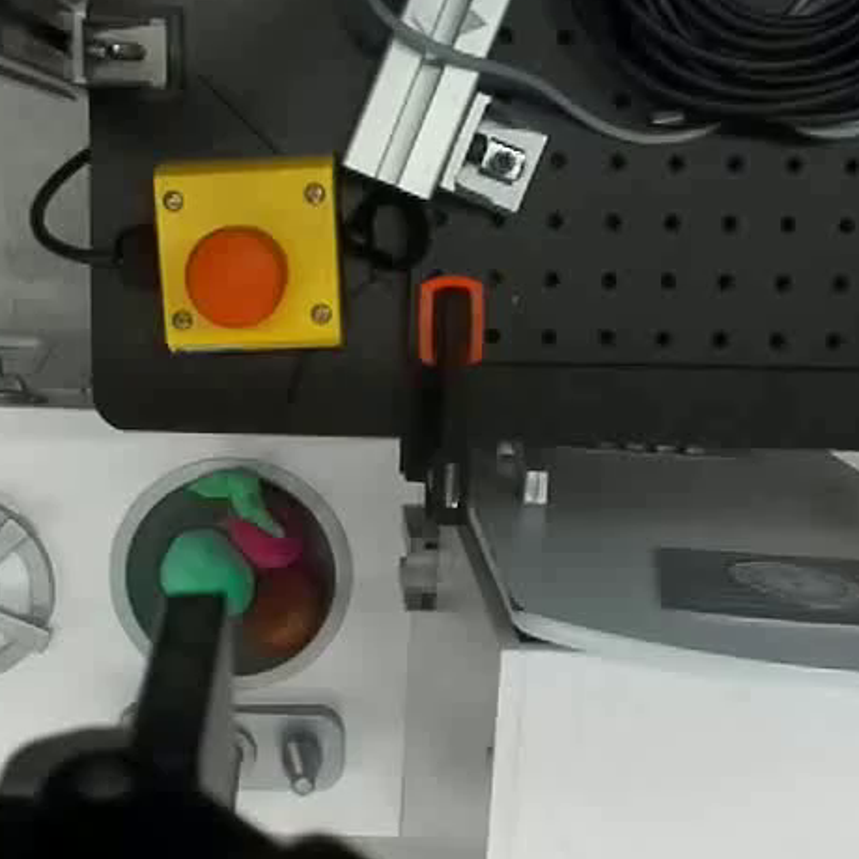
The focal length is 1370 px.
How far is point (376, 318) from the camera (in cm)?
62.2
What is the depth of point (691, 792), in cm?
56.1
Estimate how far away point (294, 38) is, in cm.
58.6
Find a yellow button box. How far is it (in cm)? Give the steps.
Location: (245, 260)
Edge pixels: (159, 260), (338, 251)
Apparent span = √((338 − 159)² + (260 − 251)²) = 179 px
True span ≈ 7.3 cm
Depth = focal length × true span ÷ apparent span = 1370 × 7.3 ÷ 179 = 55.9 cm
